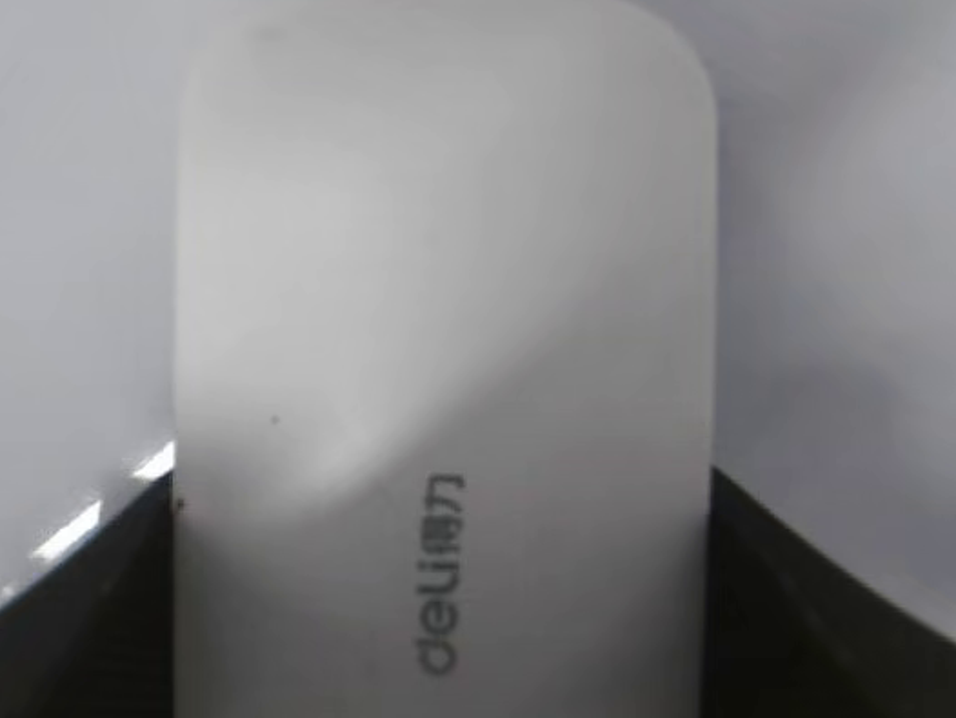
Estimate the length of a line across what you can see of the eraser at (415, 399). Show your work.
Actual span: about 6.2 cm
Edge pixels: (176, 396), (712, 403)
Apparent span = sqrt((712 - 176)^2 + (403 - 396)^2) = 536 px
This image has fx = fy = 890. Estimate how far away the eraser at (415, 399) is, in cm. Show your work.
Depth = focal length * actual span / apparent span = 890 * 6.2 / 536 = 10.3 cm
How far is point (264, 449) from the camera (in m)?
0.103
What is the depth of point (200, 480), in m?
0.103
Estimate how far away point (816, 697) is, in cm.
7.6
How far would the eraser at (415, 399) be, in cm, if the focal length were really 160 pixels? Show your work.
Depth = focal length * actual span / apparent span = 160 * 6.2 / 536 = 1.9 cm
